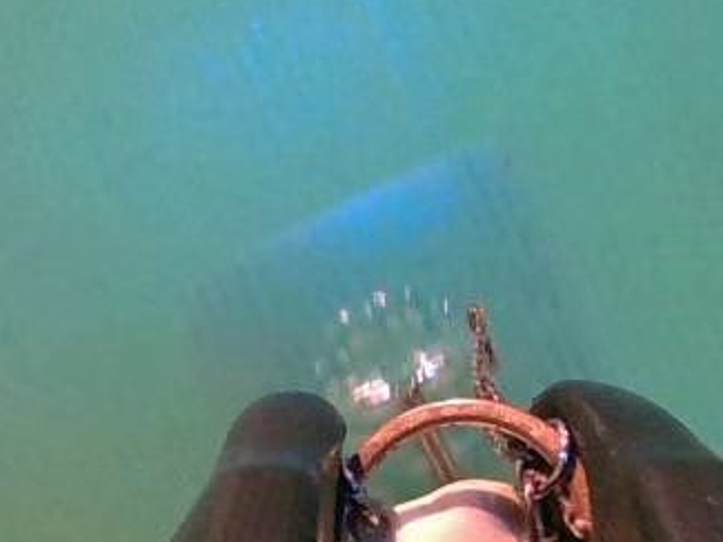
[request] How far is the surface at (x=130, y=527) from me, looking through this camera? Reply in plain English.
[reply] Roughly 5.8 in from the viewpoint.
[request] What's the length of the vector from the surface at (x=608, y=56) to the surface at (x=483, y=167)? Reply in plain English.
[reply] Looks like 1.1 in.
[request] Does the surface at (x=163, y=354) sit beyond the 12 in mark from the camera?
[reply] no
